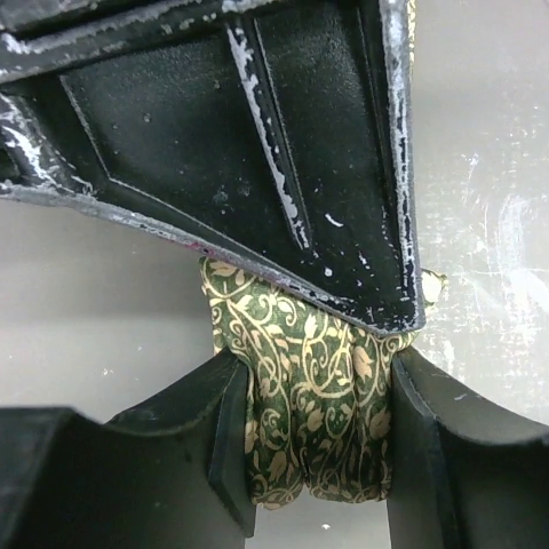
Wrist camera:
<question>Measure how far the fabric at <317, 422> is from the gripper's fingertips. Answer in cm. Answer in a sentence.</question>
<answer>Measured at the fingertips, my distance to the fabric at <317, 422> is 4.9 cm.</answer>
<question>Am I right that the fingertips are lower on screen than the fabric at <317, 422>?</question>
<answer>No.</answer>
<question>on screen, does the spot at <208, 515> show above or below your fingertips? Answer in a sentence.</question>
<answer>In the camera image, the spot at <208, 515> is below the fingertips.</answer>
